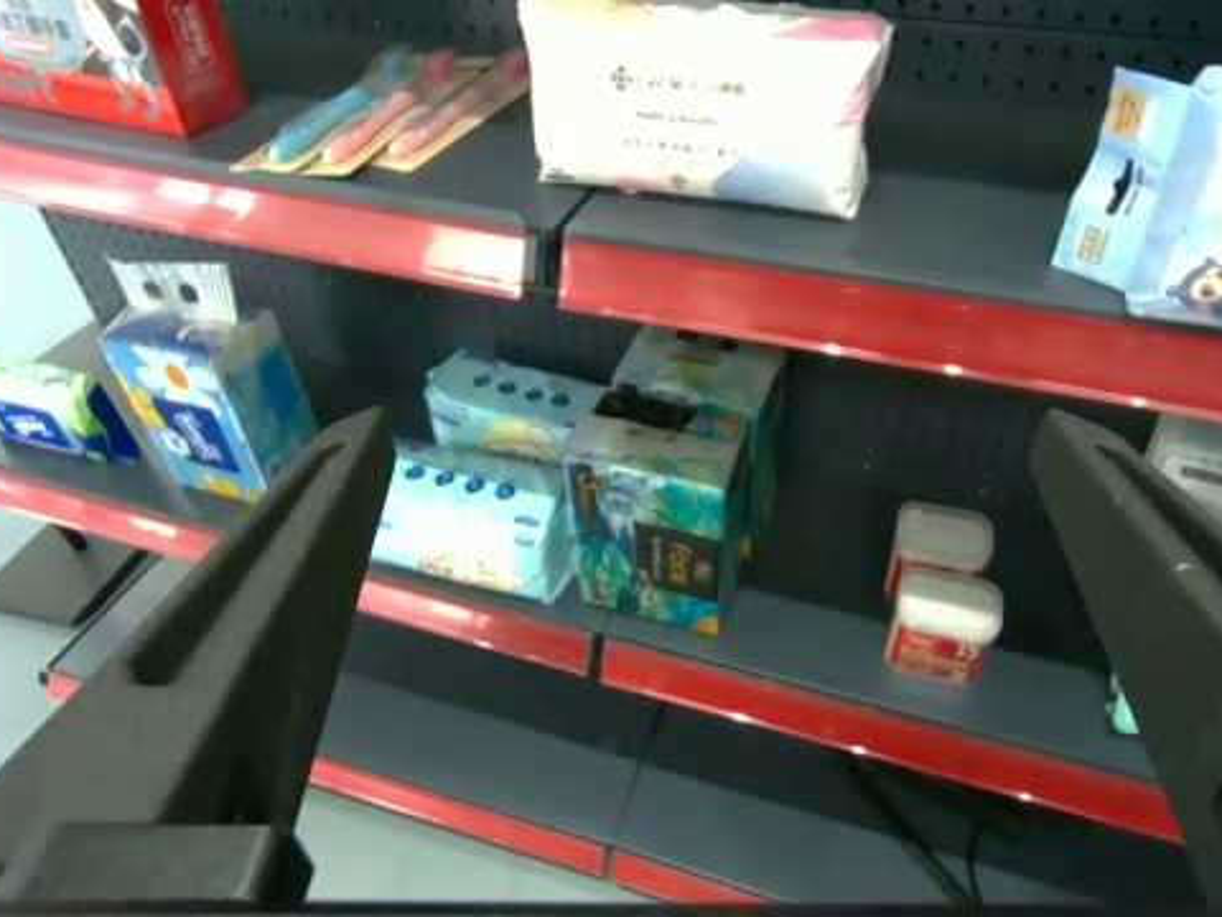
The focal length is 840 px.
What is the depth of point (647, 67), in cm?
45.6
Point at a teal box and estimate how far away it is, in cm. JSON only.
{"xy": [207, 373], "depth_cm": 71.4}
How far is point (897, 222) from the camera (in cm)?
48.7
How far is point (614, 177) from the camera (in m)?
0.503
